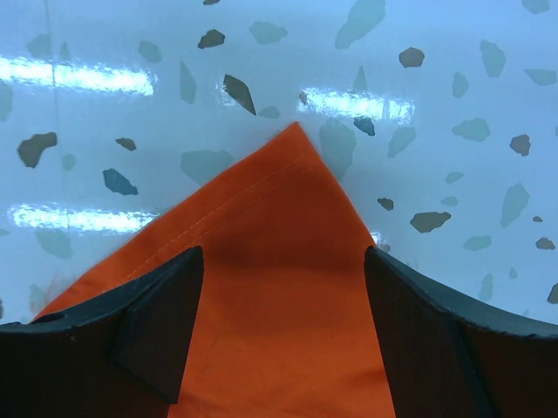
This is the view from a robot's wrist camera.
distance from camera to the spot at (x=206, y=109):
6 inches
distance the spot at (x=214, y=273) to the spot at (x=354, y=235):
3 inches
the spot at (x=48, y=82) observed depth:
5 inches
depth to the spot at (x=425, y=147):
6 inches
